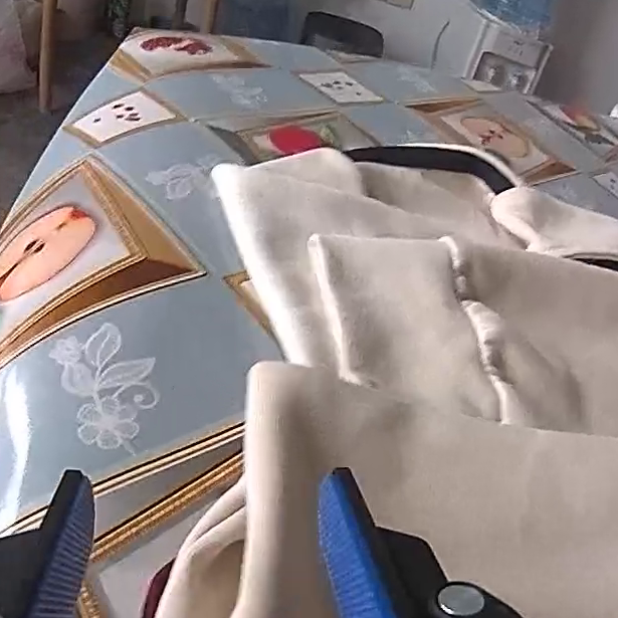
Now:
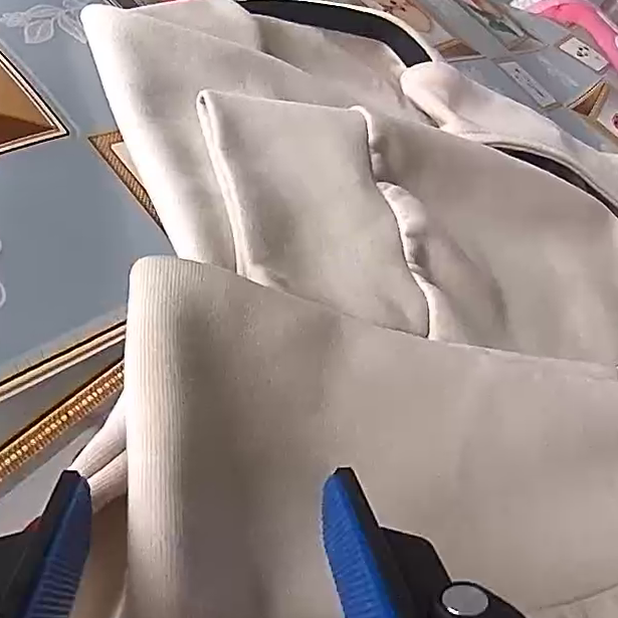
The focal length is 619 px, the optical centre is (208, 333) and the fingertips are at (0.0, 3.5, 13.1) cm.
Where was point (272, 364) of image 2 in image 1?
[358, 441]
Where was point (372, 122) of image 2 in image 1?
[457, 250]
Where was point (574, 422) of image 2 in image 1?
out of view
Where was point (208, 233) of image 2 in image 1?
[316, 350]
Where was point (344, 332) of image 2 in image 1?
[418, 416]
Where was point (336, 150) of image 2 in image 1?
[425, 277]
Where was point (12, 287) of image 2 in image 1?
[163, 392]
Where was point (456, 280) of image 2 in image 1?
[531, 378]
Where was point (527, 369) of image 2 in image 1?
[587, 444]
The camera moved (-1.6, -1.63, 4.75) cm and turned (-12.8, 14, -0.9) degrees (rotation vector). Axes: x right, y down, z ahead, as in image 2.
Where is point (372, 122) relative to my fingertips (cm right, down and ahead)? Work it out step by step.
Match in image 1: (457, 250)
Lens distortion: too large to triangulate
Estimated depth ≈ 24.0 cm
Right of the camera ≈ 6.8 cm
Down from the camera ≈ -8.8 cm
From the fingertips = (right, down, depth) - fingertips = (6.8, -8.8, 24.0) - (0.0, 3.5, 13.1) = (6.8, -12.3, 10.9) cm
If I closed now, would that point be between the fingertips? no
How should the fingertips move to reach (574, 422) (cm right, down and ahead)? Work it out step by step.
Match in image 1: out of view, so can't triangulate
Estimated depth ≈ 19.0 cm
Right of the camera ≈ 12.9 cm
Down from the camera ≈ 3.1 cm
From the fingertips = (right, down, depth) - fingertips = (12.9, 3.1, 19.0) - (0.0, 3.5, 13.1) = (12.9, -0.4, 5.9) cm
If I closed now, would that point be between the fingertips? no
